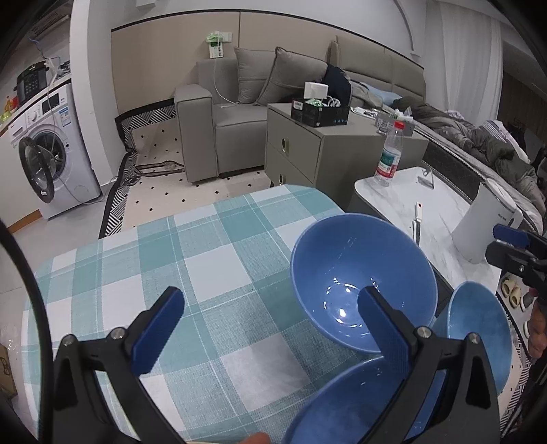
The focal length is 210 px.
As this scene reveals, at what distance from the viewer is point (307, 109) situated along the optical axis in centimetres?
57.8

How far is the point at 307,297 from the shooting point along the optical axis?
199 millimetres

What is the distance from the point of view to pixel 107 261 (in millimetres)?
267

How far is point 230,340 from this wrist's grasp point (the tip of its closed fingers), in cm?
13.4

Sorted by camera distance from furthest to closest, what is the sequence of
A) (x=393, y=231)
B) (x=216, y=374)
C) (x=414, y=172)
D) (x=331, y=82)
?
1. (x=331, y=82)
2. (x=414, y=172)
3. (x=393, y=231)
4. (x=216, y=374)

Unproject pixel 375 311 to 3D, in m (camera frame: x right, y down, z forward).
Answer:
(0.050, 0.041, 0.087)

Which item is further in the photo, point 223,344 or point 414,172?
point 414,172

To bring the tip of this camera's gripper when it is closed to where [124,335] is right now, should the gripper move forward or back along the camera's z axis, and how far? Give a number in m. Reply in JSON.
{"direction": "back", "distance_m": 0.072}

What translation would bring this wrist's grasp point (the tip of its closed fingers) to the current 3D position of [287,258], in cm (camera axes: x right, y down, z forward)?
(2.3, 1.1, 17.1)

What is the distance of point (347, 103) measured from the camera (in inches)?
45.88

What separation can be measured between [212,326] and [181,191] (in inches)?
42.32

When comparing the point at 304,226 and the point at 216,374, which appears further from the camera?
the point at 304,226

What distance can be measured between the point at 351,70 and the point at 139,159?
2.139m

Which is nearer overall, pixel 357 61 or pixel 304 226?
pixel 304 226

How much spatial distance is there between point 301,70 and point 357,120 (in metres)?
0.658

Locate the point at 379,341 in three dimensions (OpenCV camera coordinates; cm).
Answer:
(5.1, 5.4, 7.8)

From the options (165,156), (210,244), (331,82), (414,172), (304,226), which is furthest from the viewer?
(165,156)

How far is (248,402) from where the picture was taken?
0.161m

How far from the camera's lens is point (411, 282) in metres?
0.204

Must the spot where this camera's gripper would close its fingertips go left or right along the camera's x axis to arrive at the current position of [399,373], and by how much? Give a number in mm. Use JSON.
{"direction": "right", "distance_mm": 51}

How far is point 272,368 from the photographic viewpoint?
19.1cm

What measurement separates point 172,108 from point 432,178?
71.69 inches

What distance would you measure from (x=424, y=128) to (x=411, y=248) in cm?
153.4

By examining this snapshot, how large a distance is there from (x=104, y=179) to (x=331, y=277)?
149.9 centimetres

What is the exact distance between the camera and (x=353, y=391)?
12.8 cm

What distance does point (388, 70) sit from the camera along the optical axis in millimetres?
1675

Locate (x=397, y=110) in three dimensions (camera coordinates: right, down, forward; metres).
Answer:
(0.522, -0.482, 0.656)
